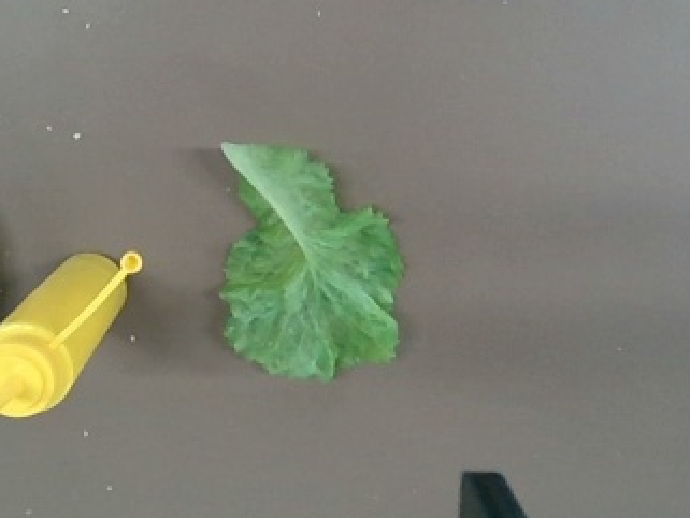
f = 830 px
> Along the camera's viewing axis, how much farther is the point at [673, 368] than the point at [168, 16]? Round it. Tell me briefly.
3 inches.
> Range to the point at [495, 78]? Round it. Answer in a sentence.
Its depth is about 20 inches.
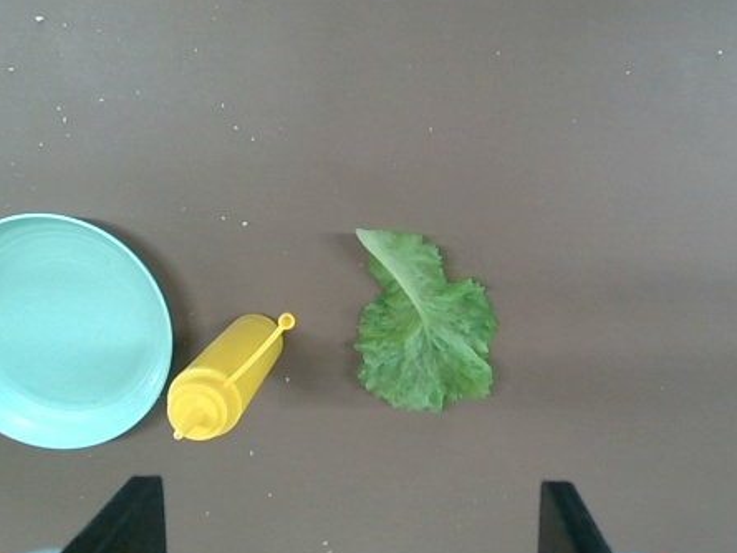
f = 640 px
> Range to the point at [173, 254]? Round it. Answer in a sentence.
Its depth is about 21 inches.
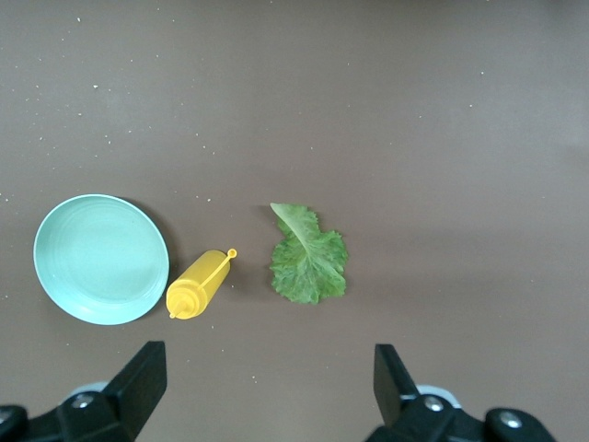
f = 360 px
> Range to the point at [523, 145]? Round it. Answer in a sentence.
Its depth is about 20 inches.
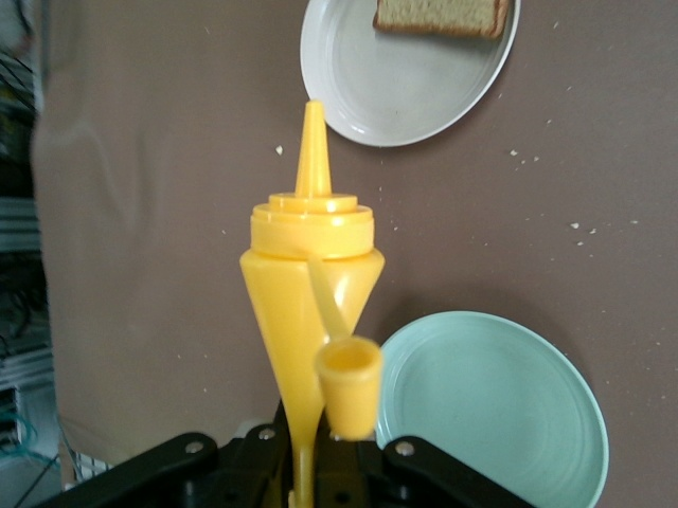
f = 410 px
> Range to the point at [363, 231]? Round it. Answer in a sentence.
Its depth is about 5 inches.
